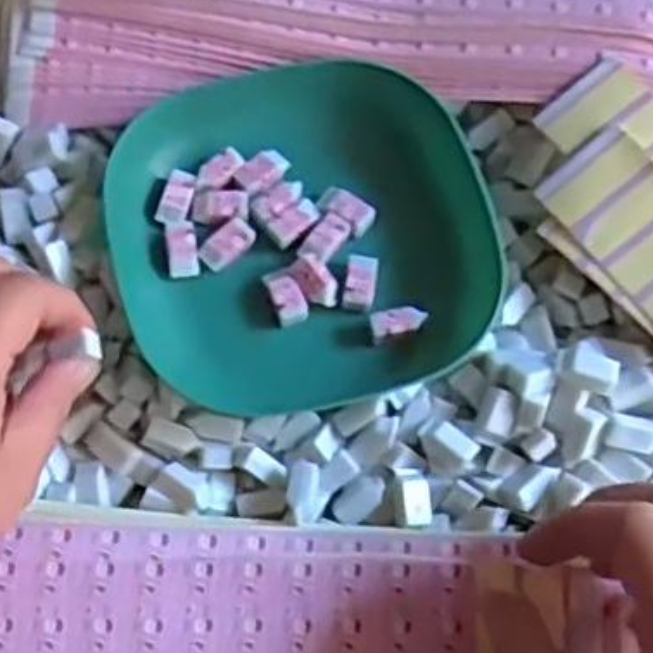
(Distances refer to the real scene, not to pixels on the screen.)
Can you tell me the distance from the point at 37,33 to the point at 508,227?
0.658 ft

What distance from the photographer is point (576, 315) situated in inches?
14.99

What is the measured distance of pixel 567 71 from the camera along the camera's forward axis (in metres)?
0.390

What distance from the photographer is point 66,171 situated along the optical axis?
0.384 meters

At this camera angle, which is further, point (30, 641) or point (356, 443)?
point (356, 443)

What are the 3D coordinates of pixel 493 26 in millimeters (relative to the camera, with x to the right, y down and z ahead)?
(64, -115, 394)

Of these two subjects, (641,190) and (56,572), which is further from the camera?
(641,190)

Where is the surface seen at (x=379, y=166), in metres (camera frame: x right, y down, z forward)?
(0.020, -0.062, 0.391)

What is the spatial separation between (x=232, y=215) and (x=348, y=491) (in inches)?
4.51

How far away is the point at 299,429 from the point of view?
371mm

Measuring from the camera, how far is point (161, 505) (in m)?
0.353

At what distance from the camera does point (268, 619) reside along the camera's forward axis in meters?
0.332

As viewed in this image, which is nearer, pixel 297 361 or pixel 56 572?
pixel 56 572

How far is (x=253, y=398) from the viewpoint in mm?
371

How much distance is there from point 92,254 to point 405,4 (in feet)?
0.514

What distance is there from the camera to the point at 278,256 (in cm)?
38.5

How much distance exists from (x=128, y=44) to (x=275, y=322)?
125 mm

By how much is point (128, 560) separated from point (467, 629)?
0.119 meters

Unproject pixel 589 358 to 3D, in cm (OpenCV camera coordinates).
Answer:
(9.4, 1.2, 35.8)

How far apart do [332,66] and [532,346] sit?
0.132m

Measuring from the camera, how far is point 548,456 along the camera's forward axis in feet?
1.196
